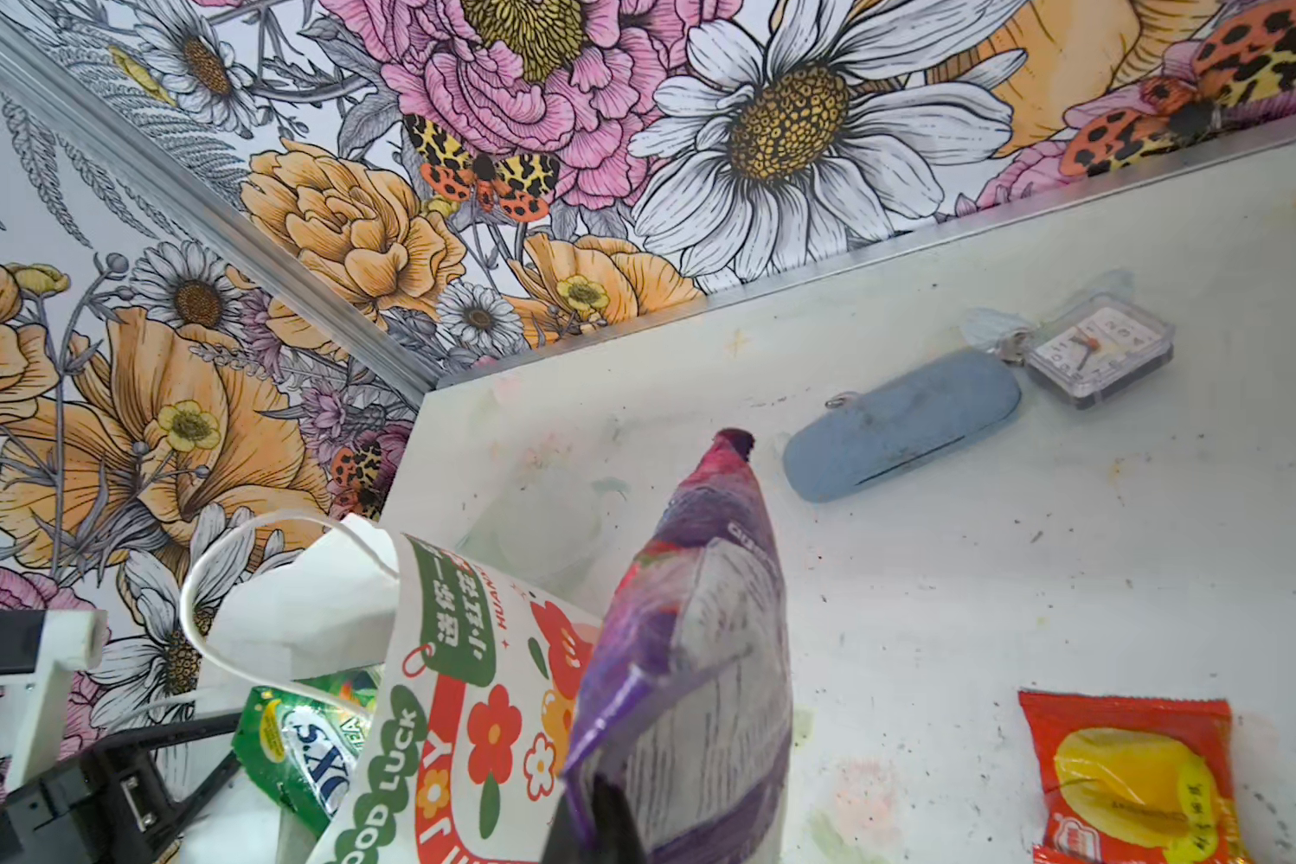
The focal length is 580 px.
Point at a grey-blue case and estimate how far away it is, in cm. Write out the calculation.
Location: (950, 401)
Endpoints: (882, 386), (918, 464)
Size in the image = √((918 - 882)² + (464 - 386)²) = 86 px
Actual size ≈ 6.1 cm
Distance = focal length · actual size / size in the image = 580 · 6.1 / 86 = 41.1 cm
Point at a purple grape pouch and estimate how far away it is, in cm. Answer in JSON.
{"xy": [644, 729], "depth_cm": 8.6}
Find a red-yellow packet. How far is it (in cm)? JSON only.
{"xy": [1135, 758], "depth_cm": 28.9}
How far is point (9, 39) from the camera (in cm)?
57.2
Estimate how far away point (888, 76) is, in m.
0.44
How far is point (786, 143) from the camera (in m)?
0.50
